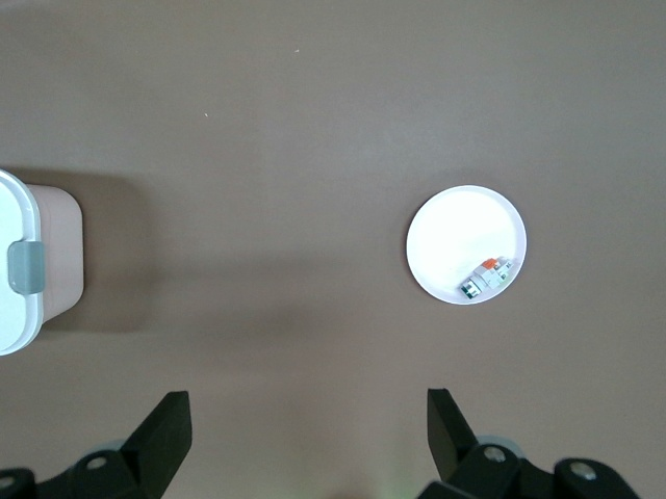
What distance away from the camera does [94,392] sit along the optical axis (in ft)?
2.215

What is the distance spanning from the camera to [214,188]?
2.060ft

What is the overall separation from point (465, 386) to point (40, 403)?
28.35 inches

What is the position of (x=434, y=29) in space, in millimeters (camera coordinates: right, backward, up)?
(147, -593, 329)

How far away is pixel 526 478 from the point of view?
0.099 metres

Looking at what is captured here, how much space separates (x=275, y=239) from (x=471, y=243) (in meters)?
0.309

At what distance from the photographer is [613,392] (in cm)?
66.7

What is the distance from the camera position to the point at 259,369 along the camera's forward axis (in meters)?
0.667

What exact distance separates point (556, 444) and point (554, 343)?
0.594ft

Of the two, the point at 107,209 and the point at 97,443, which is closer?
the point at 107,209

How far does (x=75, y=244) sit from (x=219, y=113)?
0.969ft

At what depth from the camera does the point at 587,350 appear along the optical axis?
25.88 inches

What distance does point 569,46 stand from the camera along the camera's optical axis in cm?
59.4

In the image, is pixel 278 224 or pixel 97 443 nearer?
pixel 278 224

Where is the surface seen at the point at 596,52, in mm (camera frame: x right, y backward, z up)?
(390, -595, 297)

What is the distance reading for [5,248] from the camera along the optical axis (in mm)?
483
